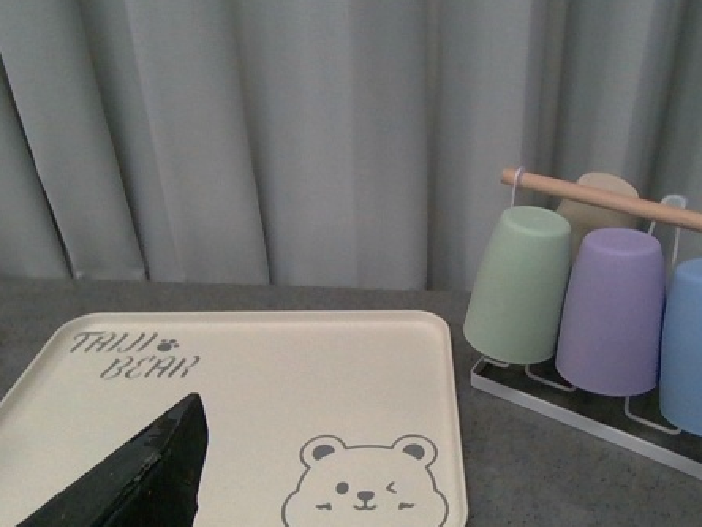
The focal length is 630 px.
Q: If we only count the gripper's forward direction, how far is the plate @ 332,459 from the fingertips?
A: ~26.2 centimeters
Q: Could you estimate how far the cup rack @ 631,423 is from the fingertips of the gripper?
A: ~43.7 centimeters
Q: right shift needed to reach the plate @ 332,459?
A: no
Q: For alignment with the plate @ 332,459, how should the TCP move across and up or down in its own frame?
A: left: 6.1 centimeters, then down: 29.2 centimeters
